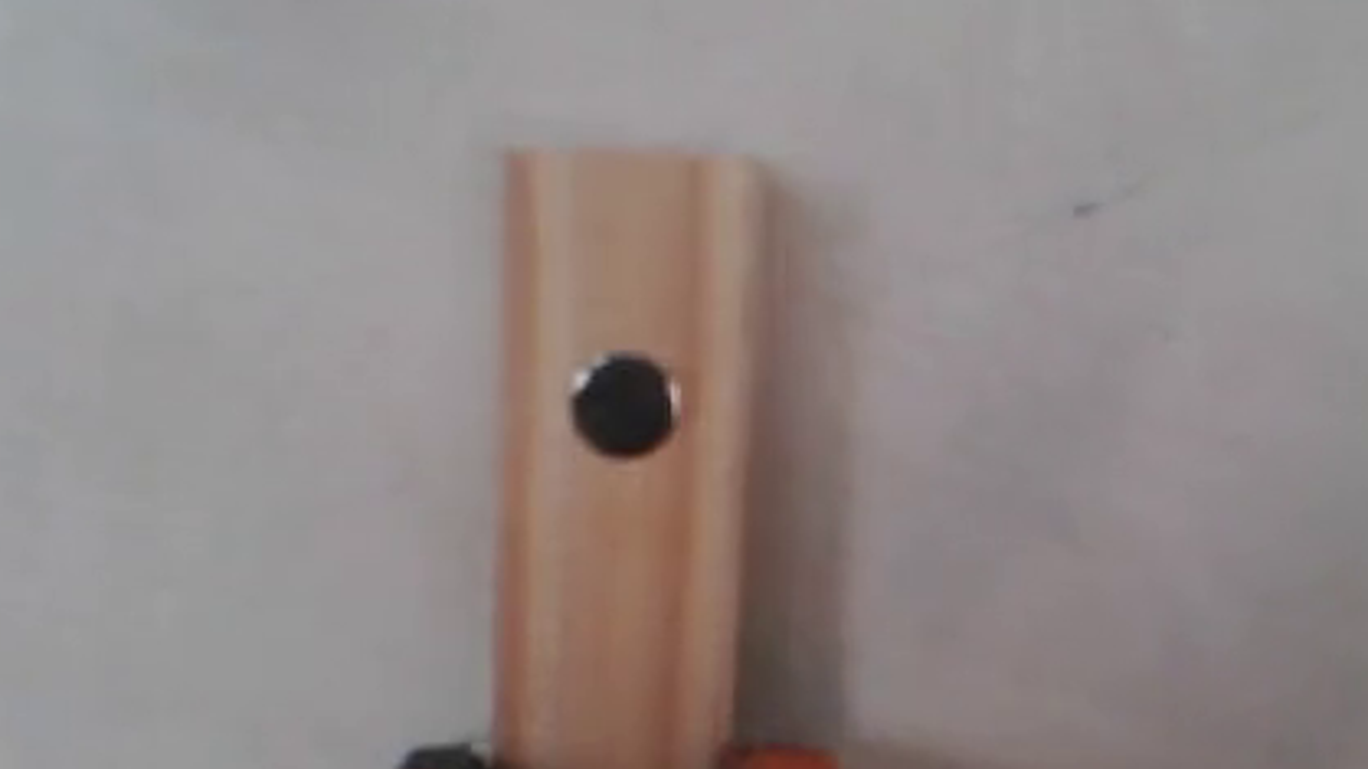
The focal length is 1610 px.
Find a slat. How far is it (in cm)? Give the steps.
Position in the image: (633, 247)
Opposite edges: (495, 719), (727, 728)
Span in pixels = sqrt((727 - 495)^2 + (728 - 719)^2) = 232 px
Physical span: about 1.6 cm
Distance from the camera = focal length * physical span / span in pixels = 1610 * 1.6 / 232 = 11.1 cm
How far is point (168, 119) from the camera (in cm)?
11.6
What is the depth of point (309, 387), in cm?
12.1
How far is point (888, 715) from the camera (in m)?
0.129
